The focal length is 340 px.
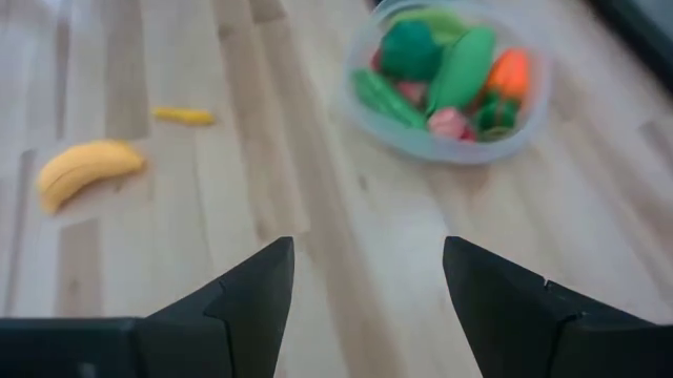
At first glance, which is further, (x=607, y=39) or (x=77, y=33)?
(x=77, y=33)

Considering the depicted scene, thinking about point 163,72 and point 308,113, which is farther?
point 163,72

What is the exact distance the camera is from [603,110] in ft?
1.05

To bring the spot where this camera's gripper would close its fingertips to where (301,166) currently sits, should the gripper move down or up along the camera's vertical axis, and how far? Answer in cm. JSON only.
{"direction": "up", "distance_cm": 4.2}

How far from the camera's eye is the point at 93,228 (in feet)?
1.01

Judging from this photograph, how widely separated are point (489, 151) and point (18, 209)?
1.409 feet

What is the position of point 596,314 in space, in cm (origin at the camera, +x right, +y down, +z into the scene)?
(4.6, 2.2, 6.0)

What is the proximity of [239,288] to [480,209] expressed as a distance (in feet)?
0.86

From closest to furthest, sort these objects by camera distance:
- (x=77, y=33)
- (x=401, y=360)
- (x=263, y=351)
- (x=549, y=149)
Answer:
(x=263, y=351) → (x=401, y=360) → (x=549, y=149) → (x=77, y=33)

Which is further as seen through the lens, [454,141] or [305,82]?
[305,82]

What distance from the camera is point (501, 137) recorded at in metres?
0.28

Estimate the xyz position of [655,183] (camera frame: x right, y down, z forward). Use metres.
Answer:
(0.269, -0.007, 0.287)

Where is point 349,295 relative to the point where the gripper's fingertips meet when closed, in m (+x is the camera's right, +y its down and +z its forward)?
(-0.001, 0.064, 0.161)

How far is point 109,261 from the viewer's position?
29.5 centimetres

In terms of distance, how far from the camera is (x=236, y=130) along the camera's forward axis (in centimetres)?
34.1

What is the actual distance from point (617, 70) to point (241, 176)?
38.3 cm

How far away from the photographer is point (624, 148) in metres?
0.30

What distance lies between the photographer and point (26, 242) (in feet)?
1.01

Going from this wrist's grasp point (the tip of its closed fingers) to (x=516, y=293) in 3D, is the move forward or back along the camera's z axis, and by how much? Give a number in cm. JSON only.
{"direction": "back", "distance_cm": 4.0}

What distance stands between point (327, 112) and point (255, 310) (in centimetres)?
29.0

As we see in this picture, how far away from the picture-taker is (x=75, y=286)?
0.948 ft

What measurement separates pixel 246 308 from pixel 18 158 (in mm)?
422

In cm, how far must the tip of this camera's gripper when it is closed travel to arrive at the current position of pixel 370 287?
17.3

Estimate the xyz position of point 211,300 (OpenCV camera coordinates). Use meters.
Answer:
(-0.024, 0.021, 0.064)

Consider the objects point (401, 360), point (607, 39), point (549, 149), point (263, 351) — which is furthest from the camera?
point (607, 39)

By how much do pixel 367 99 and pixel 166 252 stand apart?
220 millimetres

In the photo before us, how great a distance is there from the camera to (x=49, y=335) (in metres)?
0.04
